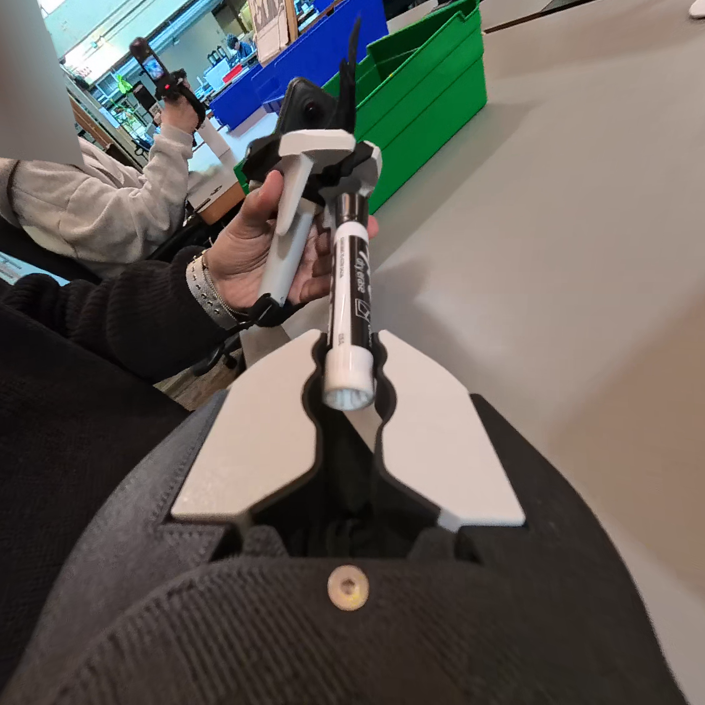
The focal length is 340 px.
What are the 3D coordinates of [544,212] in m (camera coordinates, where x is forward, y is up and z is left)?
(0.266, 0.109, -0.150)

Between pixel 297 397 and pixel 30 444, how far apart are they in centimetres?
23.2

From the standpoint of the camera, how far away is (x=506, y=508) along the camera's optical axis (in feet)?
0.22

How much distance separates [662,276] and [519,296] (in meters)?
0.07

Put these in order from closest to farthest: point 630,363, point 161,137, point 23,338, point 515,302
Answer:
point 630,363, point 515,302, point 23,338, point 161,137

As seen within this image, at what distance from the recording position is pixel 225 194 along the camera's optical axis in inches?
27.50

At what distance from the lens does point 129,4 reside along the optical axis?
4.53 meters

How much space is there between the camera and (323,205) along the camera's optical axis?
0.26m

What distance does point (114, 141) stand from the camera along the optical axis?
3860 mm

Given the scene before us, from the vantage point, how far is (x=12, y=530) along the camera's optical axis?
0.601 feet

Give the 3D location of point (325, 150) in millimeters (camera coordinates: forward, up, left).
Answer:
(183, 108, 15)

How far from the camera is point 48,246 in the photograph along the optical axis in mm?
863

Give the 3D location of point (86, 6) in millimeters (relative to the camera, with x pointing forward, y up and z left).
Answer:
(4405, 4489, 3464)

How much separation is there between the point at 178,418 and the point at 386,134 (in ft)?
1.20

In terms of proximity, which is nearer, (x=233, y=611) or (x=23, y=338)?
(x=233, y=611)

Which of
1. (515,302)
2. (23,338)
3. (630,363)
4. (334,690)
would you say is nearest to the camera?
(334,690)

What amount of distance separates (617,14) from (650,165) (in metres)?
0.31

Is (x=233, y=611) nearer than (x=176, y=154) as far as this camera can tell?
Yes

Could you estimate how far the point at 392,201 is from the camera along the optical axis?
404 mm

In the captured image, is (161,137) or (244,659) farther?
(161,137)

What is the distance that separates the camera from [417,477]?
0.235ft

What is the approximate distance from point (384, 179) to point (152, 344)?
1.006ft

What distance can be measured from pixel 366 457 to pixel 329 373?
0.13 metres
